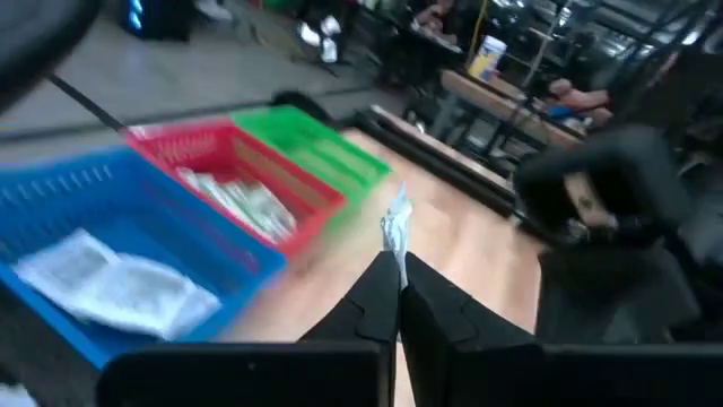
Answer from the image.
Prompt: Order point x=406, y=19 and the blue bin seen at x=134, y=215 by distance to the camera: which is closest? Tell me briefly.
Response: It's the blue bin seen at x=134, y=215.

